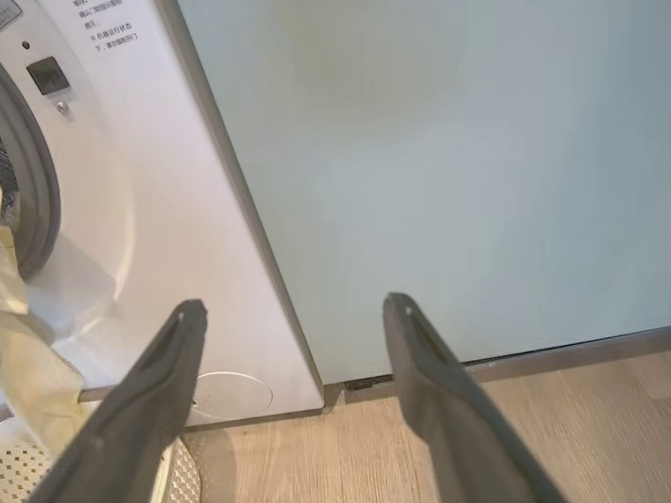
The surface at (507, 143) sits 327 mm from the camera.
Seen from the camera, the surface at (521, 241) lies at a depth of 391 mm.
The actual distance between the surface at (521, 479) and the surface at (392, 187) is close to 292 mm.
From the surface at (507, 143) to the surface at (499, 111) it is 28 mm.
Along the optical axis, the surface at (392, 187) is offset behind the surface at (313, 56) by 68 mm.
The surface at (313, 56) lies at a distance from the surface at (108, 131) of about 157 mm.
